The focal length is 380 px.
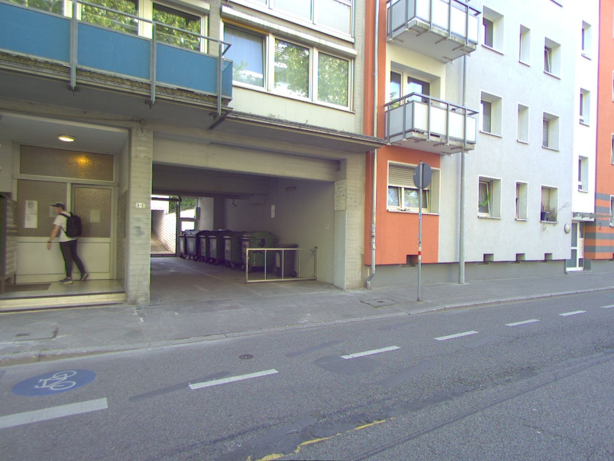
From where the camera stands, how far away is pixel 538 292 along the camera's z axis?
34.4 ft

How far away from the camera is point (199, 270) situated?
12.6m

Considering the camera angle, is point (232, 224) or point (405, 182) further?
point (232, 224)

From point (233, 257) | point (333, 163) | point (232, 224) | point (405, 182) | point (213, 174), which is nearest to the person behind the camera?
point (333, 163)

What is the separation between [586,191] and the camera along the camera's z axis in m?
16.7

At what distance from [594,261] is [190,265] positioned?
17.9 metres

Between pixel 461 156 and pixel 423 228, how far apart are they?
2575 mm

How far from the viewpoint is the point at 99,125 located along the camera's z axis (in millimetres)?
7353

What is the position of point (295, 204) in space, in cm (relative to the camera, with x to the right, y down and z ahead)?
(-40, -82, 1266)

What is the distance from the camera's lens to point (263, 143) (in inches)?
350

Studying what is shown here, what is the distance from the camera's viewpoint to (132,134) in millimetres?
7390

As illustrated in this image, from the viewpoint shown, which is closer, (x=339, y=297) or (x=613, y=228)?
(x=339, y=297)

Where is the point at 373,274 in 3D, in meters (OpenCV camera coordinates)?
(1.88, 1.20, 10.64)

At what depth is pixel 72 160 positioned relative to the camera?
9003 mm

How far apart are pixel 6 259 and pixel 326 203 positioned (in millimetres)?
7845

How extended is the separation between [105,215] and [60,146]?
1.80m

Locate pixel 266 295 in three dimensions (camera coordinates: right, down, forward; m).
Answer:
(-0.92, 1.43, 8.66)

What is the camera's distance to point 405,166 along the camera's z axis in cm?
1143

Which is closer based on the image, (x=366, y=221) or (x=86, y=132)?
(x=86, y=132)

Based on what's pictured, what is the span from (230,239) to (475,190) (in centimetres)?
886

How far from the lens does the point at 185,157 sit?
8.46 m

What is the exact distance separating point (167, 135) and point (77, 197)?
3.04 metres

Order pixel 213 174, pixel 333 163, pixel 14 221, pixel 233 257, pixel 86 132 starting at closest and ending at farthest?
pixel 86 132 < pixel 14 221 < pixel 333 163 < pixel 213 174 < pixel 233 257
